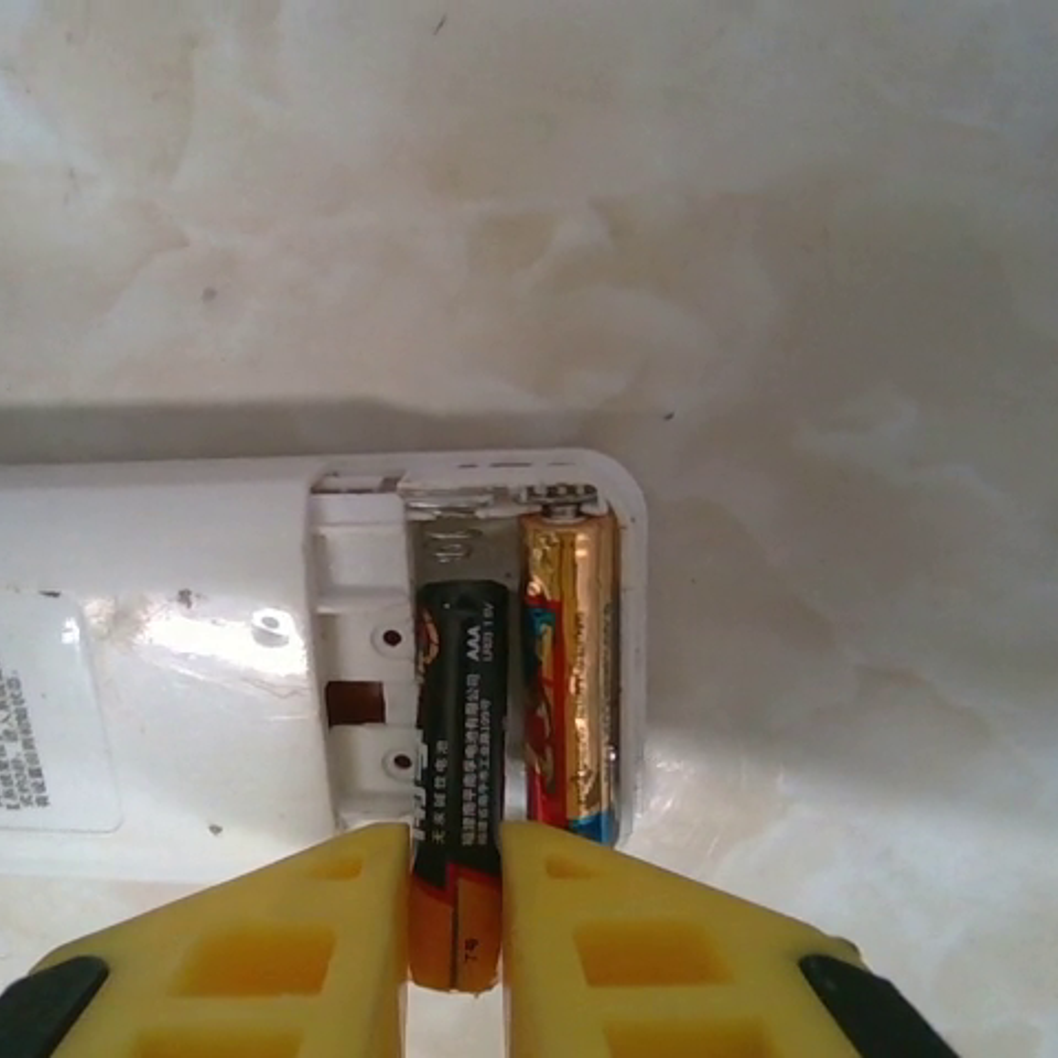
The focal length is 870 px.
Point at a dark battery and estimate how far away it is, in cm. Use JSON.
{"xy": [455, 730], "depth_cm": 9.2}
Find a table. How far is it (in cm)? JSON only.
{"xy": [408, 221], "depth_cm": 9.8}
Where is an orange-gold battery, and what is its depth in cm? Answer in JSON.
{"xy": [565, 686], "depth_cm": 9.4}
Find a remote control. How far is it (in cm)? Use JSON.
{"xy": [78, 664], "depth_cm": 9.9}
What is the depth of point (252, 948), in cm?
7.2
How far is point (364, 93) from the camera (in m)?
0.095
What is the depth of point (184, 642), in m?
0.097
